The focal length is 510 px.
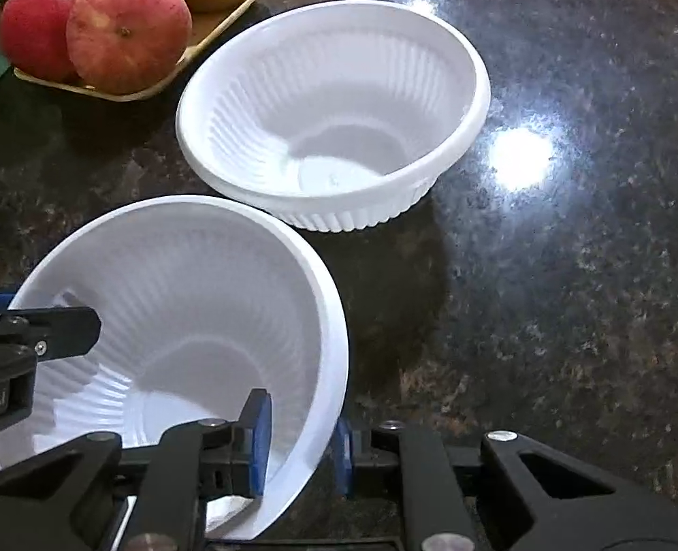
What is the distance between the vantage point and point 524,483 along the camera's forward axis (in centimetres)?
6.9

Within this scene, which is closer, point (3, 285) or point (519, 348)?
point (519, 348)

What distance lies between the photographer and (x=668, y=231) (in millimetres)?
207

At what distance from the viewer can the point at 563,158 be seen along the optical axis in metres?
0.234

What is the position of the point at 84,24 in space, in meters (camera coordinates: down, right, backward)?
(-0.145, -0.143, -0.239)

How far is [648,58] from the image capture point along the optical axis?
0.265 meters

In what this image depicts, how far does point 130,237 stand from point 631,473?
205mm

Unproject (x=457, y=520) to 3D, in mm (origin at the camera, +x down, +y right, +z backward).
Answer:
(33, 16, -61)

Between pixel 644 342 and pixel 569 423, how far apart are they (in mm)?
50

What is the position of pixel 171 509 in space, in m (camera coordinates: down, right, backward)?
(0.032, -0.023, -0.062)

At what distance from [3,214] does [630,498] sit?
34.0 cm

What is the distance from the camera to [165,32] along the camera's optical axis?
0.256m

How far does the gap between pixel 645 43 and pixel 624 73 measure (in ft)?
0.157

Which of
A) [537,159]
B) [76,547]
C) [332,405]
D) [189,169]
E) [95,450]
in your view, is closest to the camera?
[76,547]

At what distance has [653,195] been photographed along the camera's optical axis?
0.217 metres

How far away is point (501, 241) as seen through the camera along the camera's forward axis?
0.216 metres

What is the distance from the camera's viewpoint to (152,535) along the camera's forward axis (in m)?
0.055

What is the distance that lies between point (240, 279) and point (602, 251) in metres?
0.157

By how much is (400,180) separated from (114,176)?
0.184m

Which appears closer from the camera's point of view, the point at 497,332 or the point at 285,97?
the point at 497,332

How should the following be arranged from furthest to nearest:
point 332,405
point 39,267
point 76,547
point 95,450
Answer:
point 39,267 > point 332,405 > point 95,450 > point 76,547

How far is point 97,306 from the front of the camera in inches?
6.72
